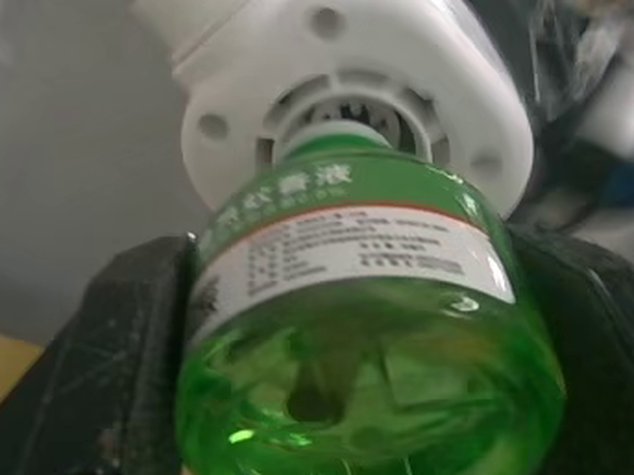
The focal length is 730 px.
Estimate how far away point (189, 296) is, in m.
0.083
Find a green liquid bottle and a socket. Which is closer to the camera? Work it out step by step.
Green liquid bottle: at (365, 368), depth ≈ 7.3 cm
Socket: at (339, 91), depth ≈ 11.7 cm
Compare the depths: 7.3 < 11.7
Closer to the camera: green liquid bottle
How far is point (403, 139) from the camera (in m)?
0.120
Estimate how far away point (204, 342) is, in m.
0.072
